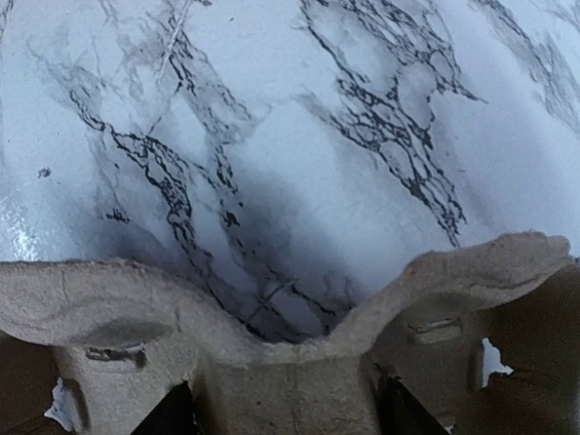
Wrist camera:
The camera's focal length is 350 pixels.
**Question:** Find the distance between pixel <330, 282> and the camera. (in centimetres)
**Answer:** Around 10.9 centimetres.

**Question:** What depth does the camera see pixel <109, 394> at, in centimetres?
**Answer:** Pixel <109, 394> sits about 8.8 centimetres away.

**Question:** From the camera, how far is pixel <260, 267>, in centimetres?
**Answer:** That's 10.7 centimetres.

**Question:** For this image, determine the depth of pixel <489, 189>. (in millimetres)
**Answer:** I'd say 118 millimetres.

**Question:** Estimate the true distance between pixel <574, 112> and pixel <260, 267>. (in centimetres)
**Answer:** It's about 16.2 centimetres.

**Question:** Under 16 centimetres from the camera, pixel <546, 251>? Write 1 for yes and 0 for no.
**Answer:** 1

